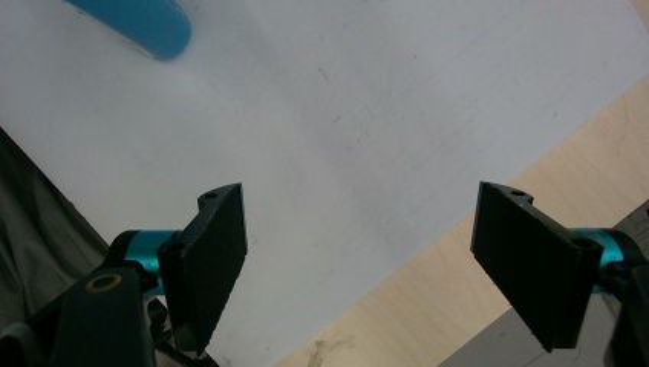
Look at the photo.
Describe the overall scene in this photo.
Two black gripper jaws with teal bands reach in over a white, lightly scuffed surface bordered by pale wood. A rounded blue object sits near the top left, and dark fabric is visible at the left edge.
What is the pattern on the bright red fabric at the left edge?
The fabric at the left edge isn't bright red; it is a dark, greyish colour.
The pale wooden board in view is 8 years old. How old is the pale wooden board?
8 years old
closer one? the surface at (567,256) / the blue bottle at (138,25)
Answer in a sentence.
Checking the surface at (567,256) against the blue bottle at (138,25), the one with less depth is the surface at (567,256).
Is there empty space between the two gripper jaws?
Yes, the gap is empty.
